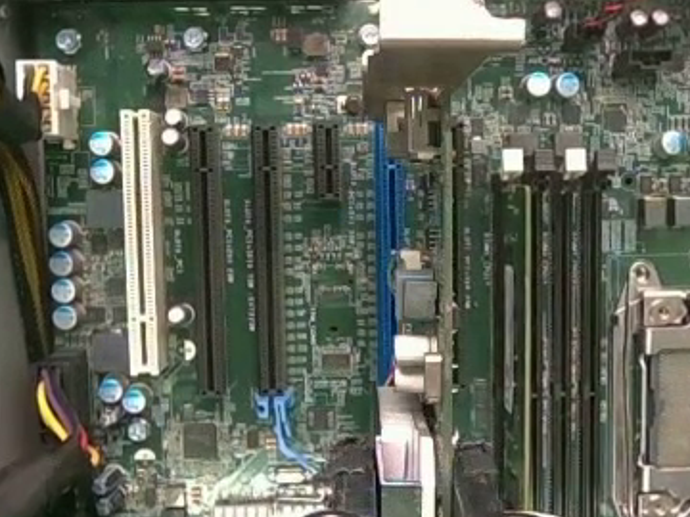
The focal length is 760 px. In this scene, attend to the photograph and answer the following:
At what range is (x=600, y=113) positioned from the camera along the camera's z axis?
25.5 cm

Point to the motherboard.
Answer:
(252, 104)

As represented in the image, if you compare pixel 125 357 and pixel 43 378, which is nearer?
pixel 43 378

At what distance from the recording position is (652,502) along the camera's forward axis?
0.26 m

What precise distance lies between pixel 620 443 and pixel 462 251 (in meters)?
0.09

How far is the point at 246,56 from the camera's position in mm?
252

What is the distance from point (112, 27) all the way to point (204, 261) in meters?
0.08

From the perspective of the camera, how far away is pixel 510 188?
9.51 inches

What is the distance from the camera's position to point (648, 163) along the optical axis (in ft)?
0.84

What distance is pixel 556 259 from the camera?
0.26 meters

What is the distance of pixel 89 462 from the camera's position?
0.21m

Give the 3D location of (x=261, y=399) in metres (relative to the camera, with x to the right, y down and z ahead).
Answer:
(-0.027, 0.046, 0.249)

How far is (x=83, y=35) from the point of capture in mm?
251

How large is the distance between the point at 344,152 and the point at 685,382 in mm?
143

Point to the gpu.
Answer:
(409,280)

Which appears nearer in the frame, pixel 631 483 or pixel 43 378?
pixel 43 378

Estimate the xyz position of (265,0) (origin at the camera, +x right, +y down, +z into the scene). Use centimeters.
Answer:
(-2.6, -8.6, 25.1)

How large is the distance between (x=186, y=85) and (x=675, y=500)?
0.22 m
